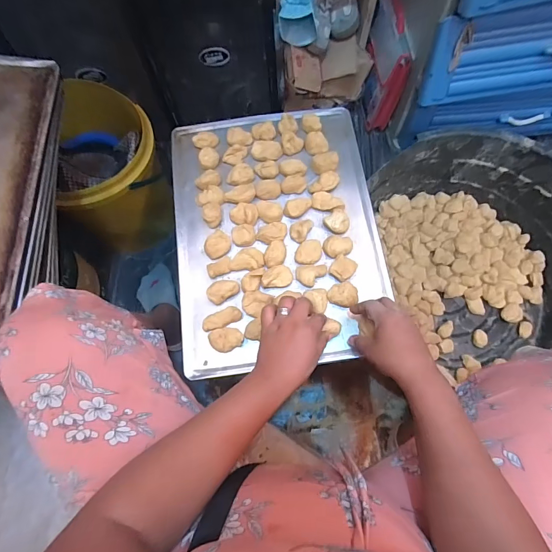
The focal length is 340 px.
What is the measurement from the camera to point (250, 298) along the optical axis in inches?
19.94

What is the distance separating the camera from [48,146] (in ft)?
1.69

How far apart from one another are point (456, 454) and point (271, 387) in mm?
208

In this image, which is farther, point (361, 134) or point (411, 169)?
point (361, 134)

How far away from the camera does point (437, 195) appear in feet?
3.03

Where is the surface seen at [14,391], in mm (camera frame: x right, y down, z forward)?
(-284, 126, 370)

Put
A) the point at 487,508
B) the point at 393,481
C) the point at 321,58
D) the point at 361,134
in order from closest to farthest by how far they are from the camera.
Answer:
the point at 487,508, the point at 393,481, the point at 321,58, the point at 361,134

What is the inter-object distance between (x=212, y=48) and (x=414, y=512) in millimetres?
954

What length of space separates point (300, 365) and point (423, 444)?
161 mm

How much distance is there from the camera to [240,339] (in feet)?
1.62

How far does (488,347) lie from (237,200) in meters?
0.70

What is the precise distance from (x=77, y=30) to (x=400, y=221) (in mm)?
837

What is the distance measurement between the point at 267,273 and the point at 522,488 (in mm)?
401

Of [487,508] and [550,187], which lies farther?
[550,187]

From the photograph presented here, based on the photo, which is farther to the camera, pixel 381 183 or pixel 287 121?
pixel 381 183

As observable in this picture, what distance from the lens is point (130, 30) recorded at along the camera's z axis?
75.1 cm

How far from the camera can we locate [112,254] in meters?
0.92

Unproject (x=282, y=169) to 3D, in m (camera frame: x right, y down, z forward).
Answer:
(0.012, -0.179, 0.588)

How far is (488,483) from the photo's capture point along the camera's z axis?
0.32 metres

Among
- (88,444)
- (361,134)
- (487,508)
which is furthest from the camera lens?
(361,134)

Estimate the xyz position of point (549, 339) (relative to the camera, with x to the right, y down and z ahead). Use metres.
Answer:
(0.667, 0.155, 0.806)

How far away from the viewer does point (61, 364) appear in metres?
0.37

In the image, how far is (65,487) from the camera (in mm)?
357
